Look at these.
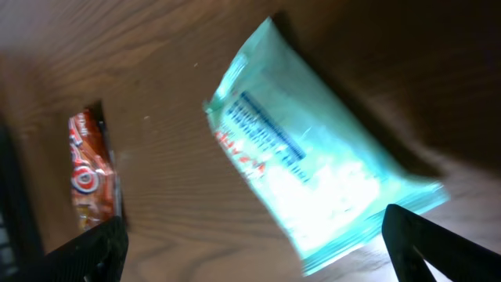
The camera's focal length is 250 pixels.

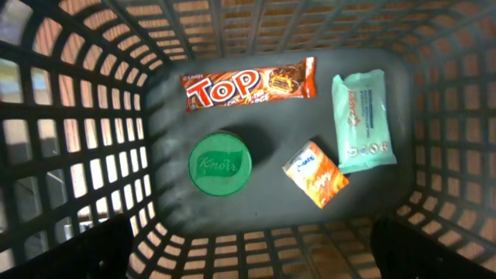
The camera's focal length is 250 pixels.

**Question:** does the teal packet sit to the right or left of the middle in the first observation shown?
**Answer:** right

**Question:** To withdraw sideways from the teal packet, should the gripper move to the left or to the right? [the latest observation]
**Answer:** left

